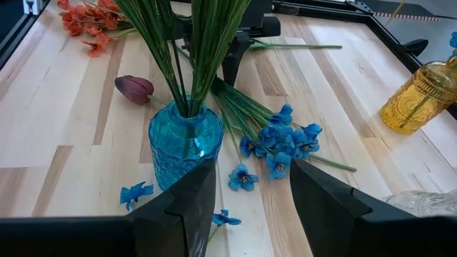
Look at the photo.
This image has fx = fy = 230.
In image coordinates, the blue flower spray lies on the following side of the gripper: right.
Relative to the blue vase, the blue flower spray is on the right in the image.
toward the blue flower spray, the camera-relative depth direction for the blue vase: farther
